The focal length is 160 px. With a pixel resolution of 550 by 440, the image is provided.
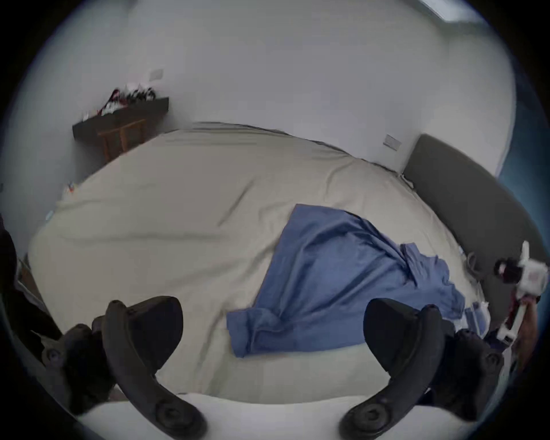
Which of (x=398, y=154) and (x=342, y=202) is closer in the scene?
(x=342, y=202)

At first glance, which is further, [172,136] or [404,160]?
[404,160]

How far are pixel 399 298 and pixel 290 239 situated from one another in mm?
305

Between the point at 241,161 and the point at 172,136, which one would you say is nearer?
the point at 241,161

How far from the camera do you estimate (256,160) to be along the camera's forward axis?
2.270ft

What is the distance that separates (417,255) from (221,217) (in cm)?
62.3

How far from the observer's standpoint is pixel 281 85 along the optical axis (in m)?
0.936

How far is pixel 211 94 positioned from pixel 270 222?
128.5 centimetres

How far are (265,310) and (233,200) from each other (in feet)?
1.000

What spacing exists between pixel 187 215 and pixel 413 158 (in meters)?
1.716

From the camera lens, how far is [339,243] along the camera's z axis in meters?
0.388

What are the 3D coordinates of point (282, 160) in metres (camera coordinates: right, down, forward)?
(0.036, -0.288, 0.748)

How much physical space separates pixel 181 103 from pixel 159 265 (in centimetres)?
147.7

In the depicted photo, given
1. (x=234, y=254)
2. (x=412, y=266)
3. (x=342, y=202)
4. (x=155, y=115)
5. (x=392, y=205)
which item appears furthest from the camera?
(x=155, y=115)

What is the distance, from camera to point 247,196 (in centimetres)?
47.2

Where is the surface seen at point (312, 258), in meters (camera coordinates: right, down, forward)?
(0.079, 0.081, 0.337)

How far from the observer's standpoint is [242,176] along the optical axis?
55.7cm

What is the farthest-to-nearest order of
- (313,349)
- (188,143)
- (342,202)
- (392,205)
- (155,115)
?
(155,115), (188,143), (392,205), (342,202), (313,349)

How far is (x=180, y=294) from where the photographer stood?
22.6 cm

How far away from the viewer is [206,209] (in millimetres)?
397

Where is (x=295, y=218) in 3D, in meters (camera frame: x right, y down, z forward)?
(0.052, -0.004, 0.426)

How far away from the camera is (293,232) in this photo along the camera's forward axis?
0.386m

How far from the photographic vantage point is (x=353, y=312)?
0.254 m
